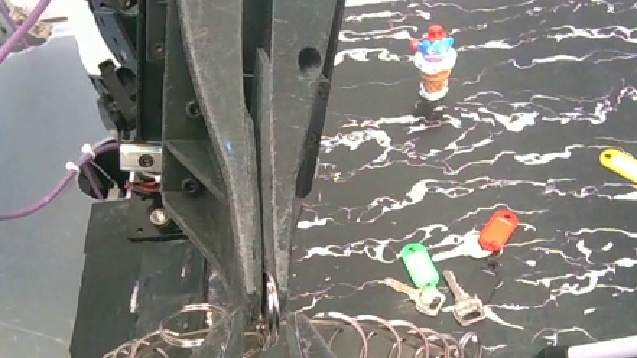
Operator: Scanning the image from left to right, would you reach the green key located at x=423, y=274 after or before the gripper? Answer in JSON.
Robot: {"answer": "after"}
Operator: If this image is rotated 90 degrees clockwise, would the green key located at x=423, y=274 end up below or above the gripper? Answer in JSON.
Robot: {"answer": "below"}
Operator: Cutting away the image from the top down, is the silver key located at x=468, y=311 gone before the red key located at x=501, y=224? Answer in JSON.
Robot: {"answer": "no"}
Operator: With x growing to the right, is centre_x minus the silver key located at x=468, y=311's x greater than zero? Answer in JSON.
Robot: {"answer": "no"}
